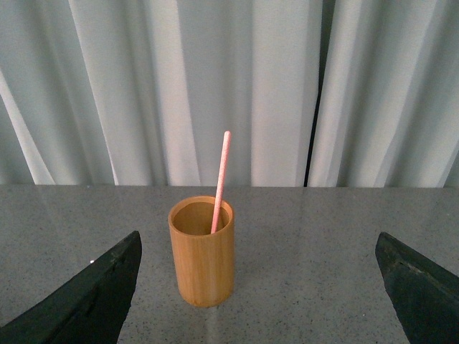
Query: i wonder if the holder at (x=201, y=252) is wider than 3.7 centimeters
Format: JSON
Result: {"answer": true}
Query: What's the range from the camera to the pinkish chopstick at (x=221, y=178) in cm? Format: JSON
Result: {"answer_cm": 36.8}
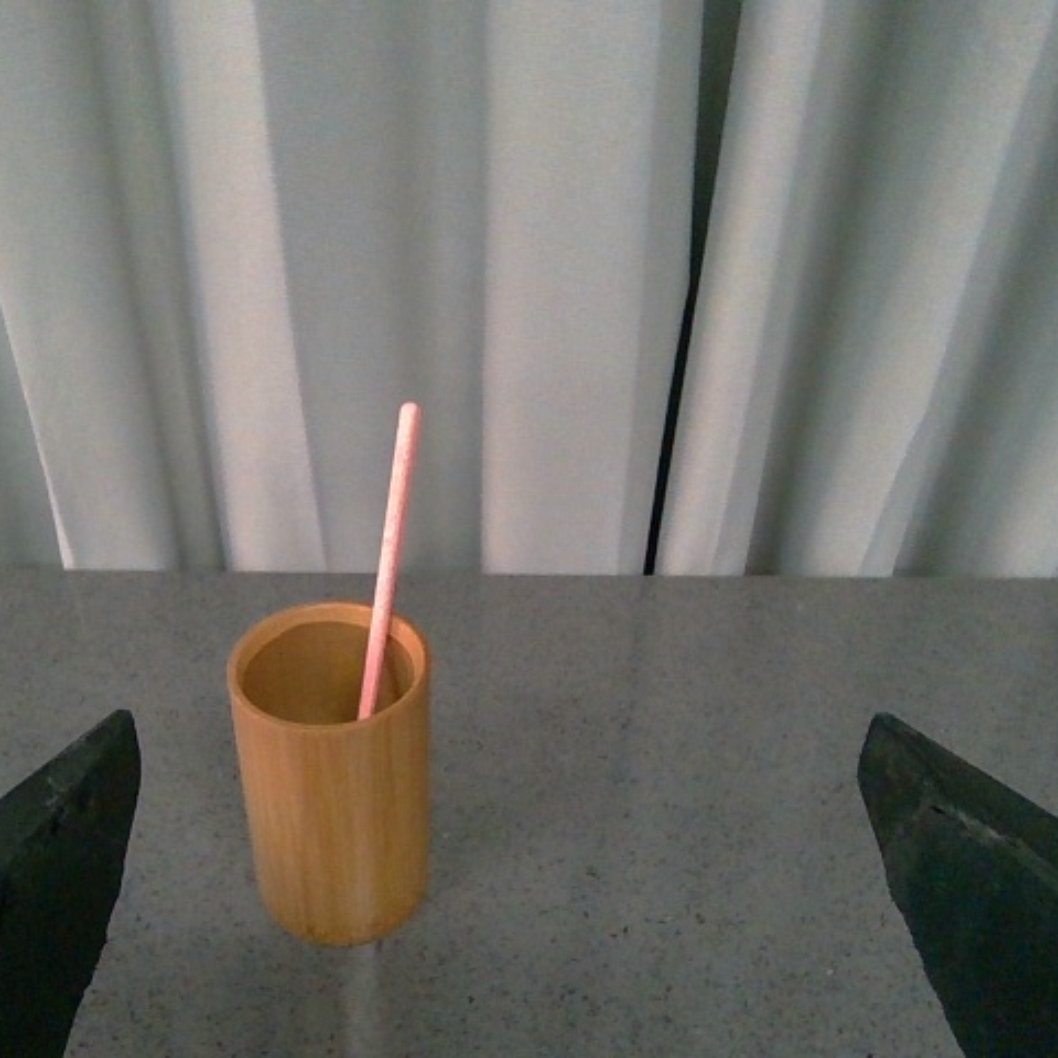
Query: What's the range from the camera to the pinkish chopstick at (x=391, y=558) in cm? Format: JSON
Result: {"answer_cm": 36.9}
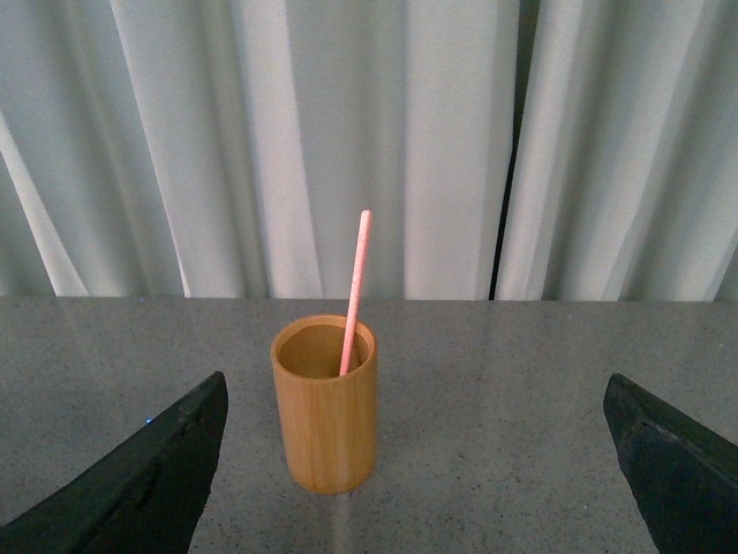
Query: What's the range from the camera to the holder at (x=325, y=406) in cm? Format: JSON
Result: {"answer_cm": 32.9}
